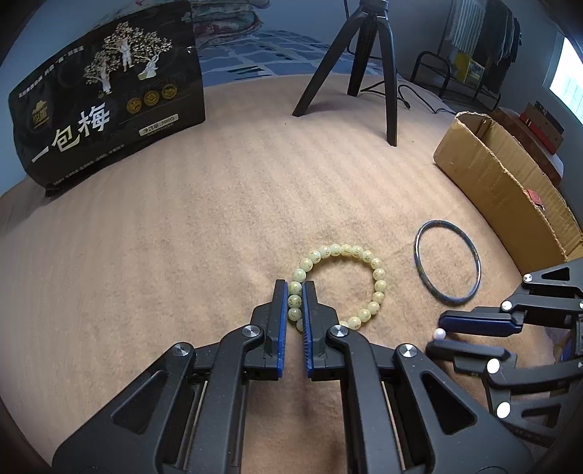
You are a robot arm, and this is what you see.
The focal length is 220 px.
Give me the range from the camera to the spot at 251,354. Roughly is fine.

Roughly 71 mm.

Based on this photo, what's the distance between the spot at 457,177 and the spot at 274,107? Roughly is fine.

Roughly 229 mm.

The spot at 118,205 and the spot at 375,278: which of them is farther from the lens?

The spot at 118,205.

